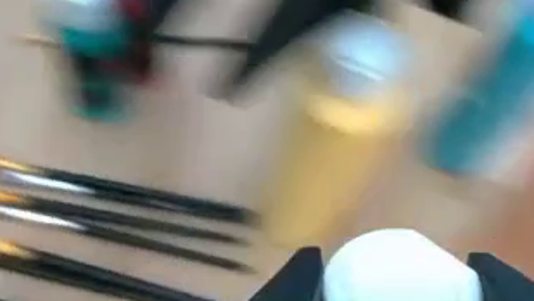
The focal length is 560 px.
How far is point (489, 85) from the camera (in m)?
0.341
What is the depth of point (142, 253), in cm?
33.1
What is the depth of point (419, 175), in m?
0.411
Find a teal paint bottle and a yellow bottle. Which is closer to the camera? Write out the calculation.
Teal paint bottle: pixel (83, 23), depth ~ 28.9 cm
Yellow bottle: pixel (351, 102), depth ~ 24.3 cm
Comparison: 24.3 < 28.9
Answer: yellow bottle
